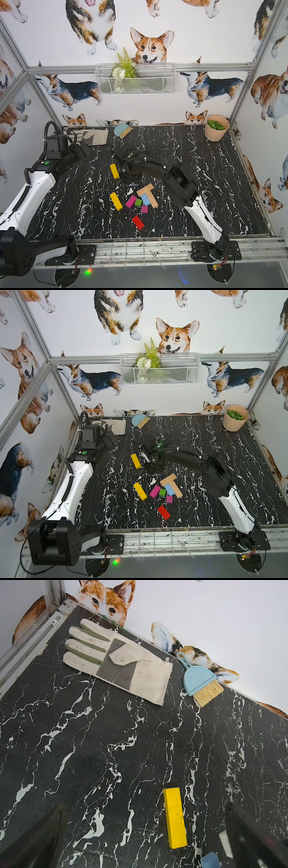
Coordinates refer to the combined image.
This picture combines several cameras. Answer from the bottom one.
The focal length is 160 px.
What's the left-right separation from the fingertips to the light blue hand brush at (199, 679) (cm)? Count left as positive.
-14.5
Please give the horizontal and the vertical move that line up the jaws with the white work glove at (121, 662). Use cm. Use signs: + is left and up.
[6.2, 3.0]
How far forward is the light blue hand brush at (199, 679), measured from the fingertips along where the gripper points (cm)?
38.5
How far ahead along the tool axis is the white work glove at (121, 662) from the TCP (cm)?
33.8
